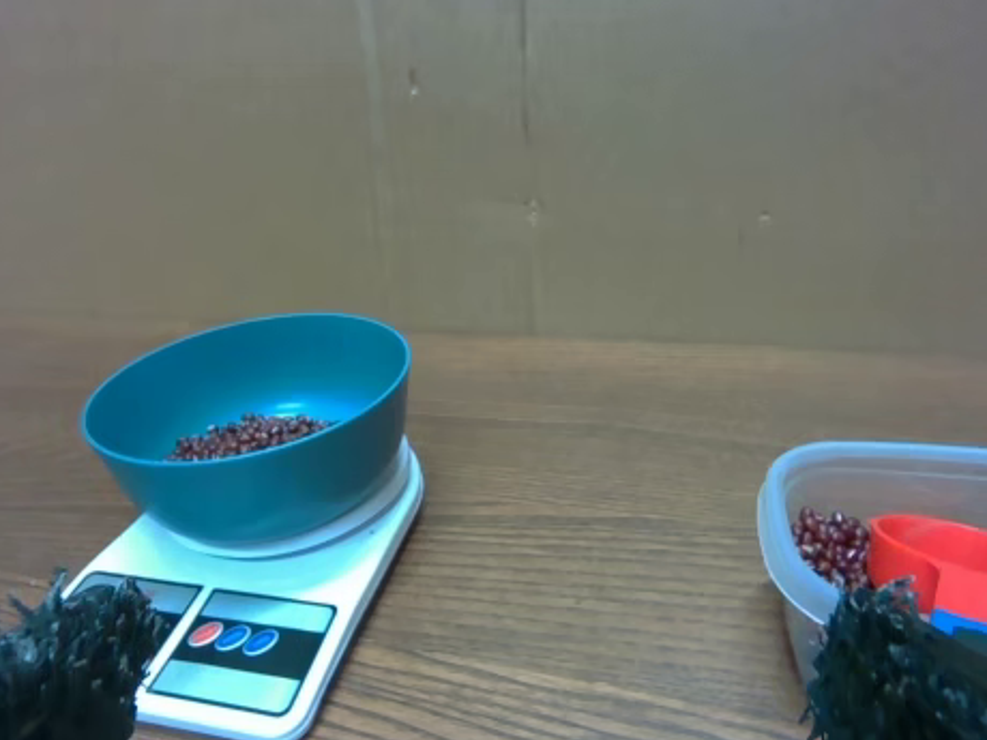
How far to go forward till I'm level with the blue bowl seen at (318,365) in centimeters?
33.4 centimeters

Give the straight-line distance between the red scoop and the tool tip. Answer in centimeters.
22.6 centimeters

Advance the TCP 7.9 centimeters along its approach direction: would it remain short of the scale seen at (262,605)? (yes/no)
yes

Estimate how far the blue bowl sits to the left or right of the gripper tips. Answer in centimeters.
11.3 centimeters to the left

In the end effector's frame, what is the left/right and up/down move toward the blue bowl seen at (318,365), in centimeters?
11.3 centimeters to the left, 11.1 centimeters down

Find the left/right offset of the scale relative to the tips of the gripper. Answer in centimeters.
11.0 centimeters to the left

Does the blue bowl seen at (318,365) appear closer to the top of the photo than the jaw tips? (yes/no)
yes

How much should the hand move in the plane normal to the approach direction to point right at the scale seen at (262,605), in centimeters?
11.0 centimeters to the left, 16.6 centimeters down

